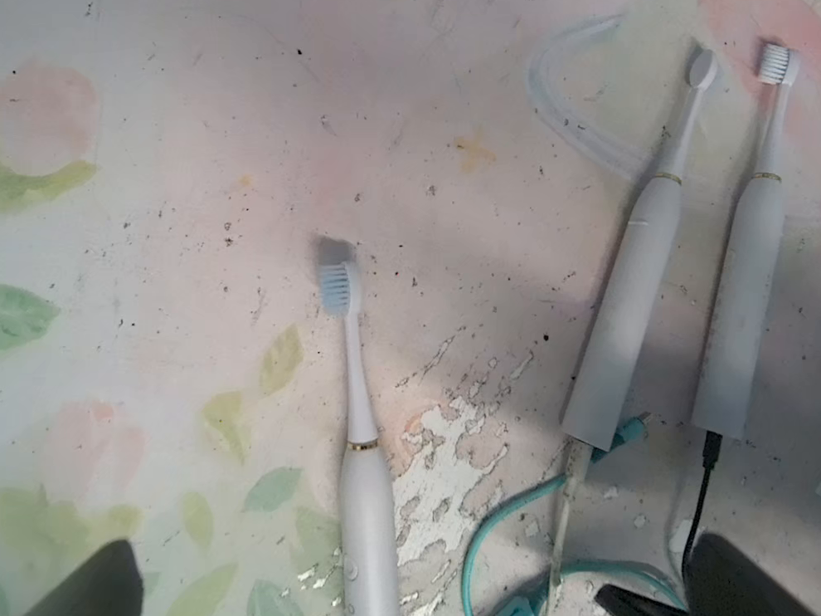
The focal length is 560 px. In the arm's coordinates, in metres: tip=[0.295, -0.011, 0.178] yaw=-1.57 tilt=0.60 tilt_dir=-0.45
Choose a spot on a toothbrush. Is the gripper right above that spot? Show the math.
Toothbrush: pixel (621, 323)
Going straight down, the gripper lands at: (306, 372)
Gap right in the picture ~ 0.160 m
Gap up in the picture ~ 0.017 m
Picture right, in the arm's axes = (cos(yaw), sin(yaw)) = (cos(-1.57), sin(-1.57)) = (0.001, -1.000)
Picture up, in the arm's axes = (-sin(yaw), cos(yaw)) = (1.000, 0.001)
Move = gap right * picture right + gap up * picture up = 0.160 * (0.001, -1.000) + 0.017 * (1.000, 0.001) = (0.017, -0.160) m
Goal = tip + move = (0.295, -0.011) + (0.017, -0.160) = (0.312, -0.171) m
Length of the move = sqrt(0.017**2 + (-0.160)**2) = 0.161 m
Lined up (within 0.02 m)? 0.161 >= 0.02, so no
